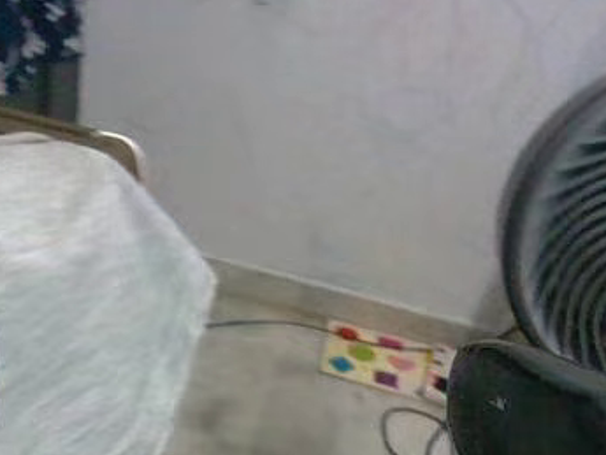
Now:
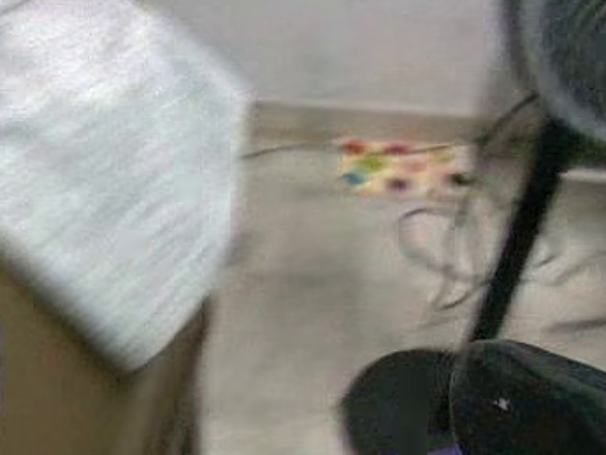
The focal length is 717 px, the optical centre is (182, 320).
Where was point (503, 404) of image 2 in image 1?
on the gripper
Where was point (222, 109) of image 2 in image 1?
[191, 292]
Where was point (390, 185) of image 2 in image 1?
[379, 377]
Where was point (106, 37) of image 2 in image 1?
[70, 198]
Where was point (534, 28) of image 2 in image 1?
[533, 263]
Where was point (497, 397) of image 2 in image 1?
on the gripper
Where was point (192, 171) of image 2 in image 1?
[134, 356]
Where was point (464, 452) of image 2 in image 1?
on the gripper
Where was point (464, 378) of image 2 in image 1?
on the gripper
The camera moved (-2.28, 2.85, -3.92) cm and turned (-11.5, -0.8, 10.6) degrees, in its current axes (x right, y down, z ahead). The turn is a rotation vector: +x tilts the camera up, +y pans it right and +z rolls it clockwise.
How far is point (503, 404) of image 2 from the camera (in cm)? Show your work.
Same point in image 1: it moves with the camera, so can't triangulate
Depth ≈ 8.9 cm
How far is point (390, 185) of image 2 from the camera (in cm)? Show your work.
Same point in image 1: (379, 377)
Lens distortion: small
With the camera's turn undone = (379, 377) rotated by (11.5, 0.8, -10.6) degrees = (385, 194)
Disparity in y = 194 − 185 = 9 px, too small to triangulate
Depth ≈ 137.1 cm
